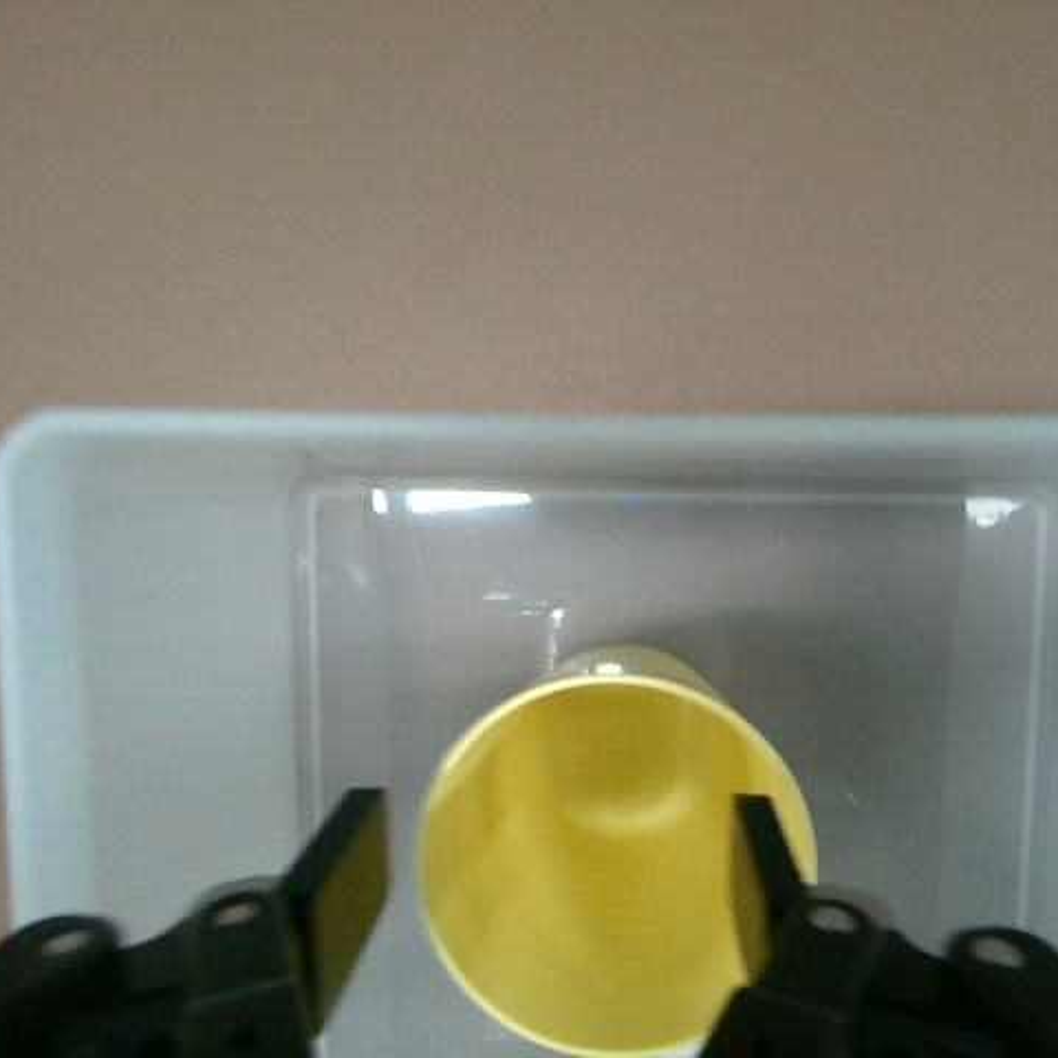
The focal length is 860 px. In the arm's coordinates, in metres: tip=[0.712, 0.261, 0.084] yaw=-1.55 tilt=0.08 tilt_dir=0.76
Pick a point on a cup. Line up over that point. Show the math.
Cup: at (609, 871)
Spot straight below the gripper: (595, 742)
Gap right in the picture: about 0.004 m
Gap up in the picture: about -0.029 m
Picture right, in the arm's axes = (cos(yaw), sin(yaw)) = (cos(-1.55), sin(-1.55)) = (0.021, -1.000)
Picture up, in the arm's axes = (-sin(yaw), cos(yaw)) = (1.000, 0.021)
Move = gap right * picture right + gap up * picture up = 0.004 * (0.021, -1.000) + (-0.029) * (1.000, 0.021) = (-0.029, -0.005) m
New position = tip + move = (0.712, 0.261) + (-0.029, -0.005) = (0.683, 0.256) m
Distance to move = sqrt((-0.029)^2 + (-0.005)^2) = 0.029 m
Already lined up (within 0.02 m)? 0.029 >= 0.02, so no
